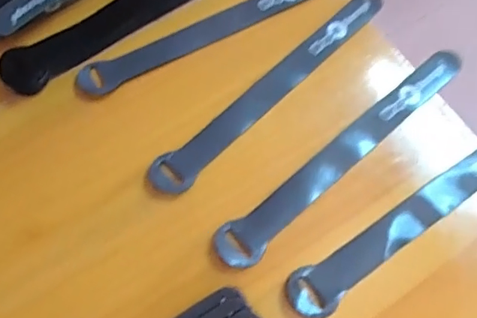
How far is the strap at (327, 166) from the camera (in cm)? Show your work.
Edge pixels: (219, 260), (460, 65)
Physical size ≈ 18.9 cm
Size in pixels = √((460 - 219)² + (260 - 65)²) = 310 px
Focal length ≈ 480 px
Depth = focal length · physical size / size in pixels = 480 · 18.9 / 310 = 29.3 cm
